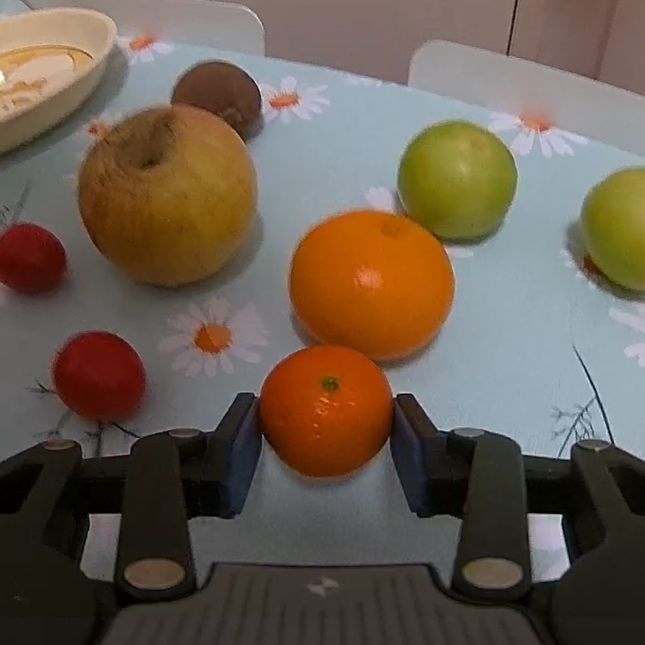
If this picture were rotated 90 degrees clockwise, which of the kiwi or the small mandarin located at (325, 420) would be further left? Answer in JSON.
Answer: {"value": "the small mandarin"}
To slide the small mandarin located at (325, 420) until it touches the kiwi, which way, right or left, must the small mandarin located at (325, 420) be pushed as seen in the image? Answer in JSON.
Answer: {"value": "left"}
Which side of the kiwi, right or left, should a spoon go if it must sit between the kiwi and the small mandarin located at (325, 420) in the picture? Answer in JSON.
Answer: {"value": "right"}
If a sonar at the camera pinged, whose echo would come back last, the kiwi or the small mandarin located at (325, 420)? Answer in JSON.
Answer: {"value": "the kiwi"}
